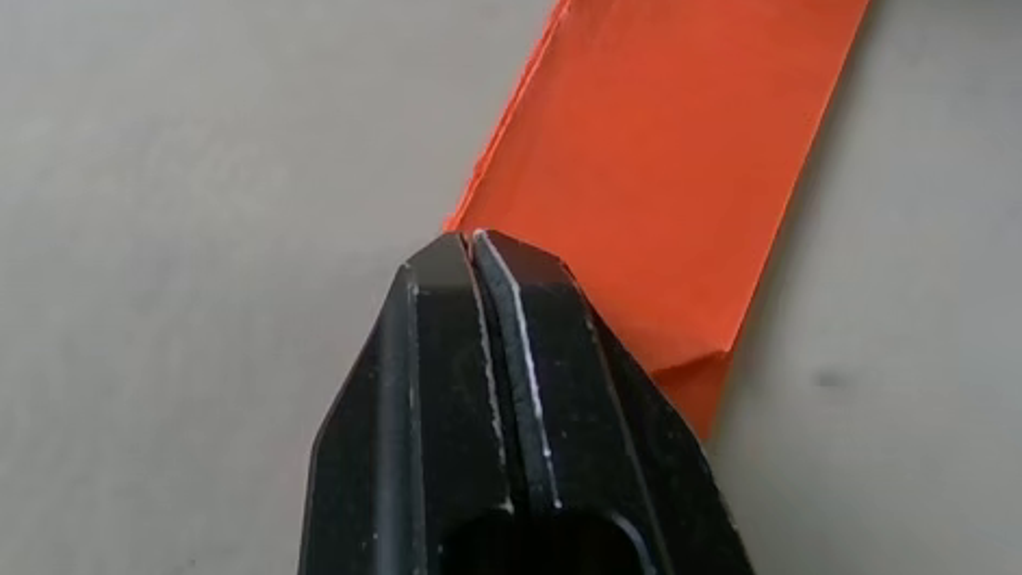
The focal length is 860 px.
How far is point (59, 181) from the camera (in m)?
0.111
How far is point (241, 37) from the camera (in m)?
0.117
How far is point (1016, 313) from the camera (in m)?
0.095
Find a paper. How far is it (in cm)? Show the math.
Pixel: (647, 152)
Opposite edges: (533, 55), (803, 156)
Size in the image = sqrt((803 - 533)^2 + (156 - 55)^2) = 288 px
Actual size ≈ 3.6 cm
Depth = focal length * actual size / size in the image = 860 * 3.6 / 288 = 10.8 cm
